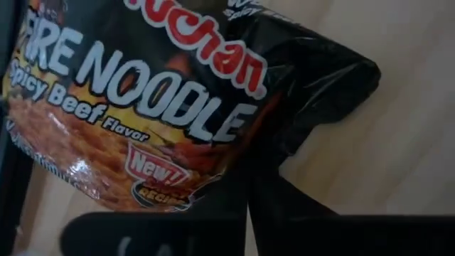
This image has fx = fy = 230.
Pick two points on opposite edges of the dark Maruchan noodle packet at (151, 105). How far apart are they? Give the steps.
Real size ≈ 13.2 cm
Endpoints: (6, 105), (356, 105)
Size in pixels = 356 − 6 = 350 px
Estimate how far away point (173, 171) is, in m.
0.09
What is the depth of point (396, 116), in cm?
7.1
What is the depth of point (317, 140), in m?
0.08
